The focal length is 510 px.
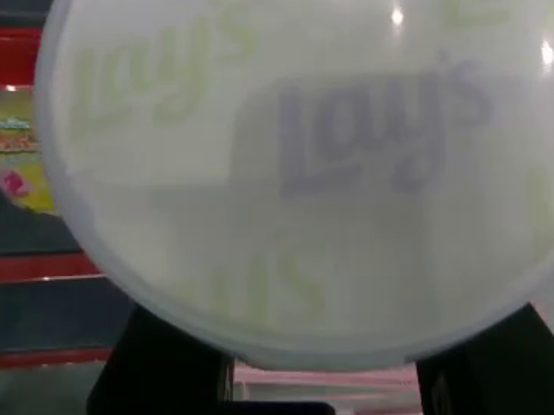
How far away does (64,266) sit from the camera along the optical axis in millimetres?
681

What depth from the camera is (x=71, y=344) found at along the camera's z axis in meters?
1.014

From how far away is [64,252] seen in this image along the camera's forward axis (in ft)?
2.202

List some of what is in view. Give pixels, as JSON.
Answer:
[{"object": "dark blue chip can", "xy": [331, 122]}]

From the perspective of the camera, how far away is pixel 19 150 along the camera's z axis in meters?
0.583

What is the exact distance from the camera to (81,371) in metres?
1.118
